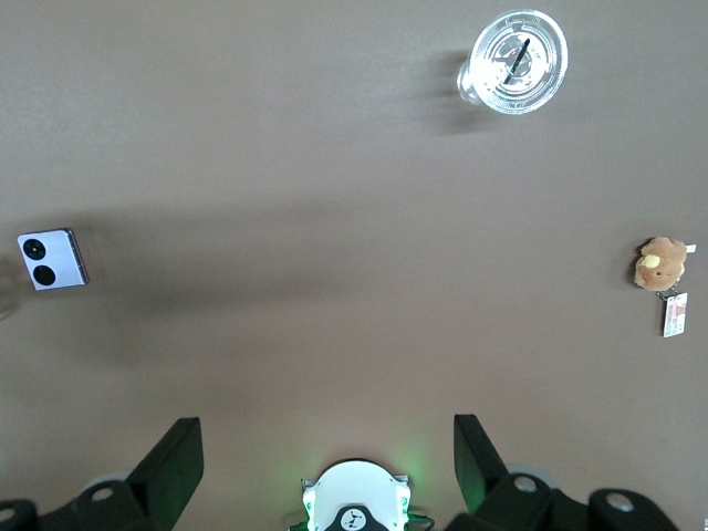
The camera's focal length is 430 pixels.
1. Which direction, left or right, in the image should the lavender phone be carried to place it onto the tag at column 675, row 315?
right
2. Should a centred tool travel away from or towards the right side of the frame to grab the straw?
towards
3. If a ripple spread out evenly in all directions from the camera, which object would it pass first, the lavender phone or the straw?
the straw
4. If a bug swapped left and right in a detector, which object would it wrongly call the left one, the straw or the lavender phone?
the straw
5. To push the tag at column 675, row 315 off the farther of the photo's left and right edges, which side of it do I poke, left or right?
right
